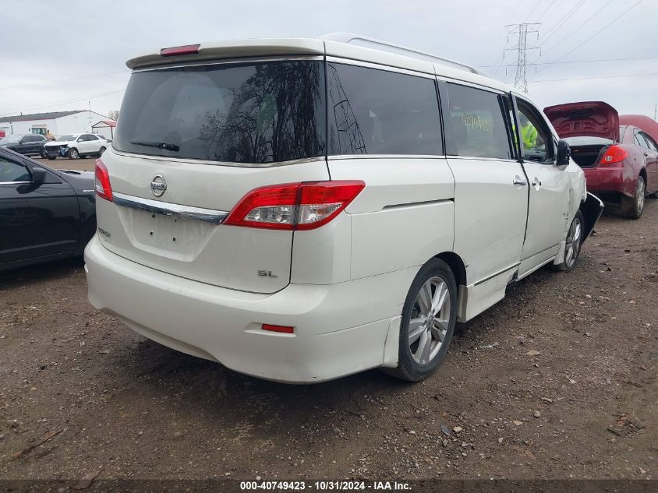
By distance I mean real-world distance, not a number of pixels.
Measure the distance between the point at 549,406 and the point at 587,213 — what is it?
11.9ft

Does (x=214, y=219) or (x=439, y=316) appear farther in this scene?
(x=439, y=316)

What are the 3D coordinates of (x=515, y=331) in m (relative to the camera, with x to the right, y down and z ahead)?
(1.45, 0.66, 4.01)

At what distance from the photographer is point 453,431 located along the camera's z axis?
267cm

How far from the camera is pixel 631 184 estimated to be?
26.6 feet

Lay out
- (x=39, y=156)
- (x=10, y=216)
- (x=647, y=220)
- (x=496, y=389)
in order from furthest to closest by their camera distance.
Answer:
(x=39, y=156) > (x=647, y=220) > (x=10, y=216) > (x=496, y=389)

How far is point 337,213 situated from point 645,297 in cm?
377

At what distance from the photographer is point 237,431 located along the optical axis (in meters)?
2.64

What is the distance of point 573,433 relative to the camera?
265 centimetres

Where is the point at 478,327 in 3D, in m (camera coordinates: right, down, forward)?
(1.18, 0.64, 4.09)

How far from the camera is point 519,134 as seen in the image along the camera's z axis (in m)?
4.09

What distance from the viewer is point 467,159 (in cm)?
332

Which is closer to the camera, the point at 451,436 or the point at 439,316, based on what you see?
the point at 451,436

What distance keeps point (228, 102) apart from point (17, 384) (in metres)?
2.18

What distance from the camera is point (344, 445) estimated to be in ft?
8.36

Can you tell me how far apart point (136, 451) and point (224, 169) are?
1.41 m

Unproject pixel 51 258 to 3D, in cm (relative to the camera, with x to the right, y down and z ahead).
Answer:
(-274, 11, 509)

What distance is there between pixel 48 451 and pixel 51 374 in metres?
0.90

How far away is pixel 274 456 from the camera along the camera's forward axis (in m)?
2.46

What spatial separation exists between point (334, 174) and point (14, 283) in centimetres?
428

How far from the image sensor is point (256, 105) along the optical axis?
7.93 feet

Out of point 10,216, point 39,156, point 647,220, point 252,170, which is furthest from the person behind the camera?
point 39,156
